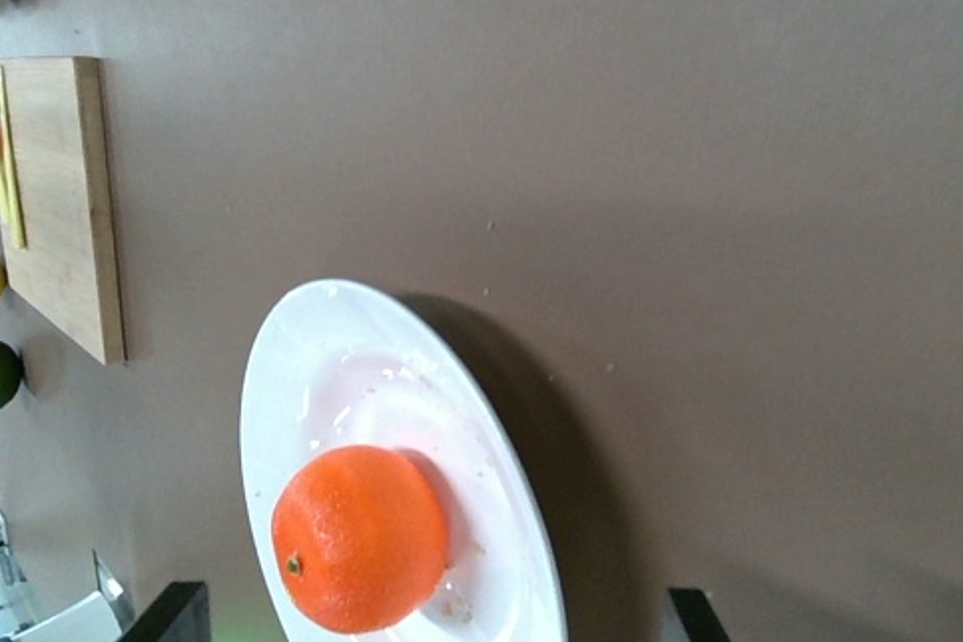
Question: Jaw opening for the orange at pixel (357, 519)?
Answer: Roughly 0.067 m.

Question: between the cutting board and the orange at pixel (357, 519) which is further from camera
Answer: The cutting board.

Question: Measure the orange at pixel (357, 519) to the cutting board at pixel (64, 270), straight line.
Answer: Roughly 0.513 m.

